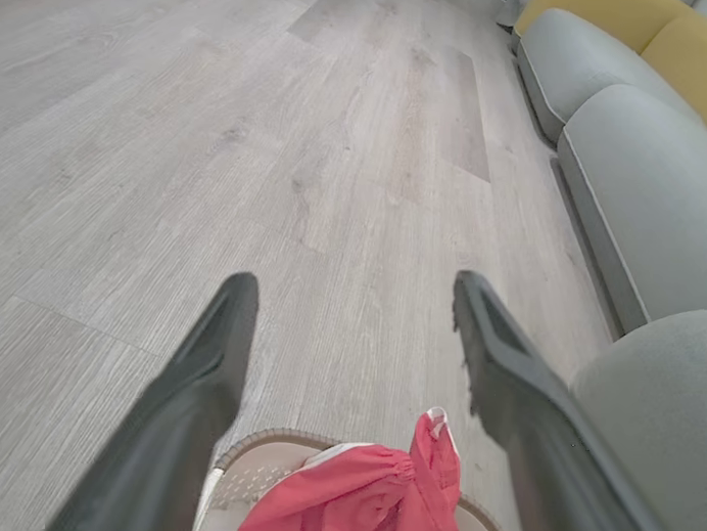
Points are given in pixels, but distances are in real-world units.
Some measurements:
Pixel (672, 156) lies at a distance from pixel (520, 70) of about 160 centimetres.
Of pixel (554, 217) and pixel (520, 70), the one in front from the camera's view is pixel (554, 217).
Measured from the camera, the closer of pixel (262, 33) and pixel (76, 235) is pixel (76, 235).
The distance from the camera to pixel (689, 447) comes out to 55 centimetres.
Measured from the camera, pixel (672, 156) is 121 centimetres away.
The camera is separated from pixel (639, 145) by 132 centimetres.
